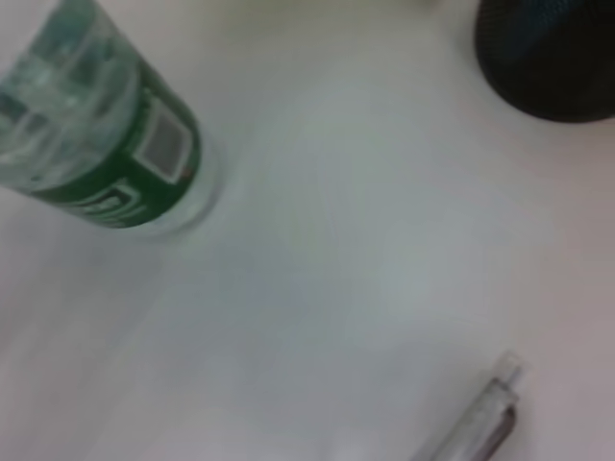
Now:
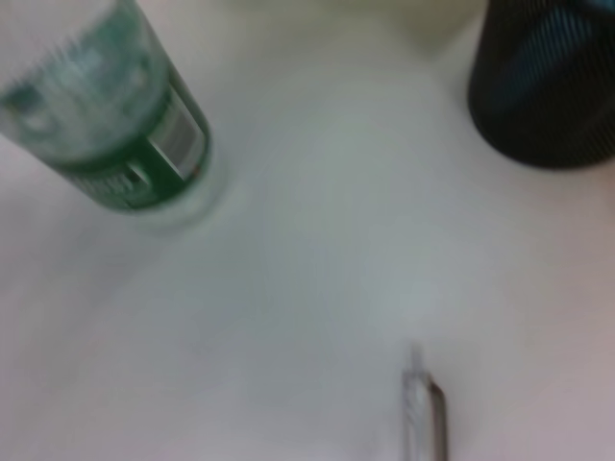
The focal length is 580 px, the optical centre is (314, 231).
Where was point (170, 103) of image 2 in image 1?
[149, 108]
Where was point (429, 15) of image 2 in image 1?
out of view
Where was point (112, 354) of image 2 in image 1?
[128, 375]
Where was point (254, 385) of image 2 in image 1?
[280, 392]
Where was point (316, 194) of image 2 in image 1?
[321, 177]
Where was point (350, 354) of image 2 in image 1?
[378, 348]
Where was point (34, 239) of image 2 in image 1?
[26, 261]
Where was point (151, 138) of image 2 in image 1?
[133, 152]
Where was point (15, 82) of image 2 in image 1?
out of view
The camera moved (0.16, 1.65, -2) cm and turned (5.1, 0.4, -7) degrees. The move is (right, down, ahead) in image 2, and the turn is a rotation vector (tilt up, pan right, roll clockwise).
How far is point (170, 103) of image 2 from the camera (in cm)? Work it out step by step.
Match in image 1: (149, 108)
Lens distortion: small
Without the rotation = (149, 108) rotated by (-5.1, -0.4, 7) degrees = (160, 142)
Disparity in y = 142 - 103 = 39 px
Pixels from centre = 142 - 231 = -89 px
Depth = (focal length × move down - pixels from centre × move ahead) / disparity = (580 × 1.65 - (-89) × (-2)) / 39 = (957 - 178) / 39 = 779 / 39 = 20.0 cm
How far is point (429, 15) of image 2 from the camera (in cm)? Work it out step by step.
Match in image 1: out of view, so can't triangulate
Estimated depth ≈ 28.9 cm
